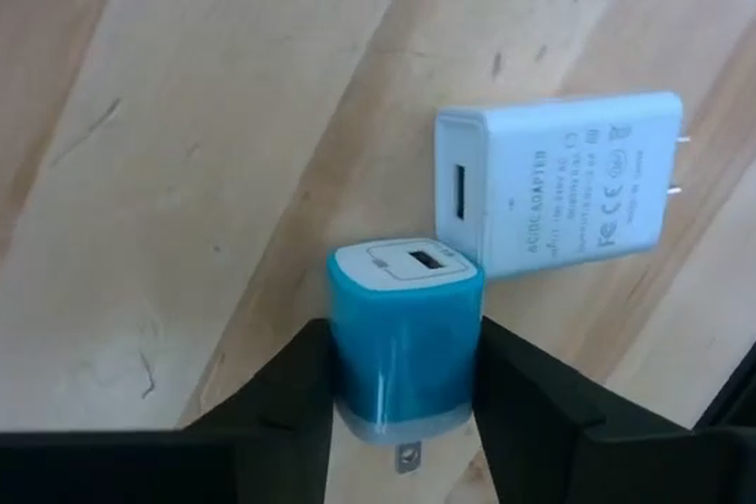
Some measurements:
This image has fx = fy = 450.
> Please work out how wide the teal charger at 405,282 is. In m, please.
0.028 meters
